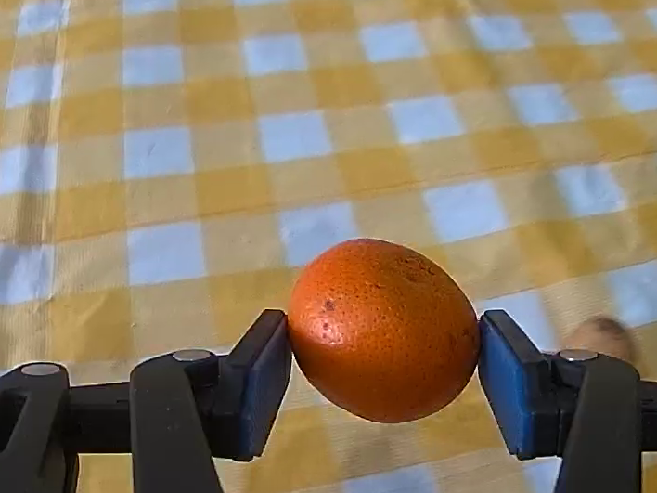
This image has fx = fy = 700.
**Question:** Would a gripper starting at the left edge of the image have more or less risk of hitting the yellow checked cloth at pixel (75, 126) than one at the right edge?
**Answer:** more

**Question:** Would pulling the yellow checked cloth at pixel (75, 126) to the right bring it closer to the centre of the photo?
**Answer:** yes

